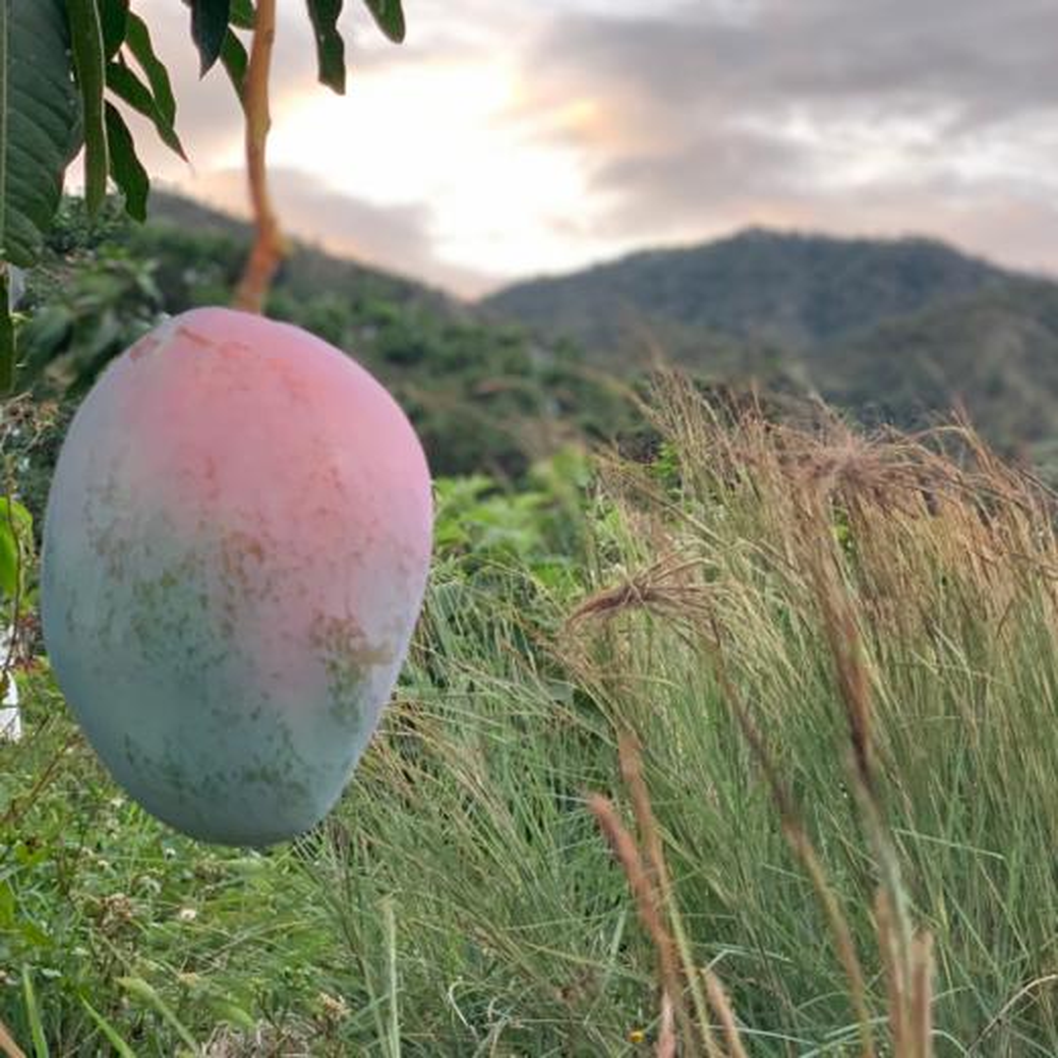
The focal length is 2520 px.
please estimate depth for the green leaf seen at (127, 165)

1.26 m

